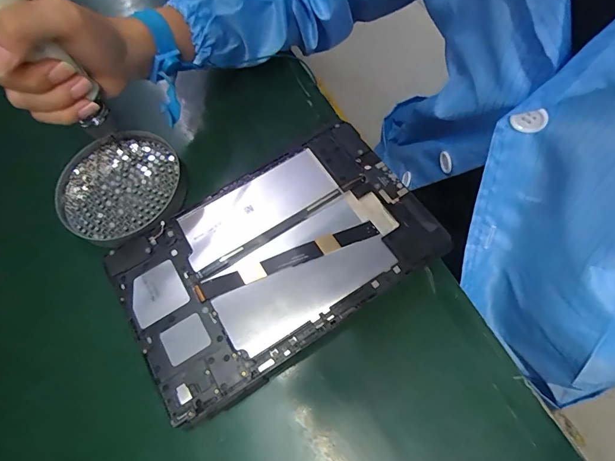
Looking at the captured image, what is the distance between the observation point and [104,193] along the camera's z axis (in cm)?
35.9

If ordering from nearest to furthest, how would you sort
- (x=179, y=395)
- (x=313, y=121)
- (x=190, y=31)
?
1. (x=179, y=395)
2. (x=190, y=31)
3. (x=313, y=121)

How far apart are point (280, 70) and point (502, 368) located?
0.354 meters

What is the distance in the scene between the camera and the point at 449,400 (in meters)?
0.284

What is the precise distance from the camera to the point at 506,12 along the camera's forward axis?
0.682 feet

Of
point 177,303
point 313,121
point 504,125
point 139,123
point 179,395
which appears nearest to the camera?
point 504,125

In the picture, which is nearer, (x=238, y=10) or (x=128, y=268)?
(x=128, y=268)

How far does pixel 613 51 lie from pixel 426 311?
0.205 meters

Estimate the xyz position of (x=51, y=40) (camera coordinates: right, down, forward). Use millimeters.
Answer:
(-164, -122, 246)

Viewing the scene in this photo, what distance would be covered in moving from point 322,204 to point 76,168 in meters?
0.242

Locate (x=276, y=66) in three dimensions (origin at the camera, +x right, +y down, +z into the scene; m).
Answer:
(-0.034, -0.180, 0.420)

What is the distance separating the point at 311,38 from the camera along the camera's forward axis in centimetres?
41.4

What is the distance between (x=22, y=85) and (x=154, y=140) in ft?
0.457

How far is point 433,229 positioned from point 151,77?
27.1 centimetres

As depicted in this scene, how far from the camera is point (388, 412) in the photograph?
286 millimetres

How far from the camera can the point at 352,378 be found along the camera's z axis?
0.971 feet

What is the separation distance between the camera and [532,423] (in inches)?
10.55

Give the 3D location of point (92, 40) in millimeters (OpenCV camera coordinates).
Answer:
(-144, -128, 259)

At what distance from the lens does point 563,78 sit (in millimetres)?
188

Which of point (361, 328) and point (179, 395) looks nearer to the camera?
point (179, 395)

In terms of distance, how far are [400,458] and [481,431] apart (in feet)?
0.196

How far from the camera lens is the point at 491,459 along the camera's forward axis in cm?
26.3

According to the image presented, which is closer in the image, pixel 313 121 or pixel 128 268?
pixel 128 268
